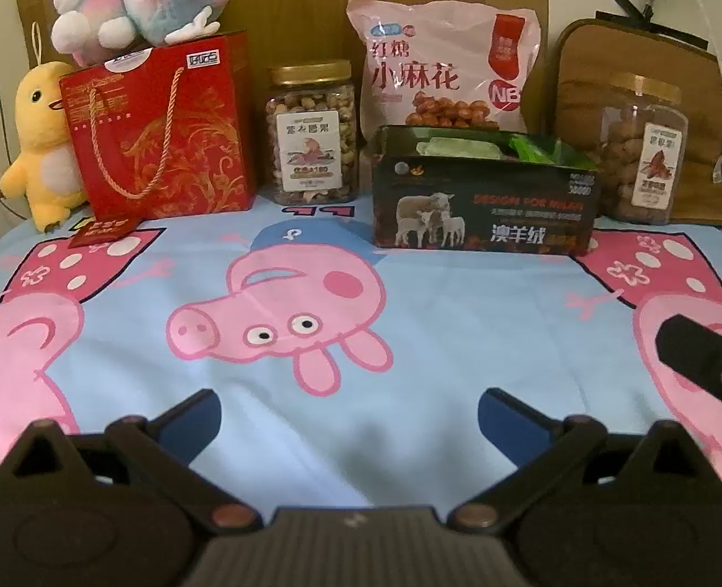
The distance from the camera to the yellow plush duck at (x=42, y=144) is 35.7cm.
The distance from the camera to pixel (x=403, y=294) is 29.6cm.
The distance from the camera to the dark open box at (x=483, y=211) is 32.1cm.
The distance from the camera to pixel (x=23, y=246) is 39.2cm.
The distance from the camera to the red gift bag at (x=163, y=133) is 36.6cm.
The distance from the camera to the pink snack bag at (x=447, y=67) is 39.3cm.
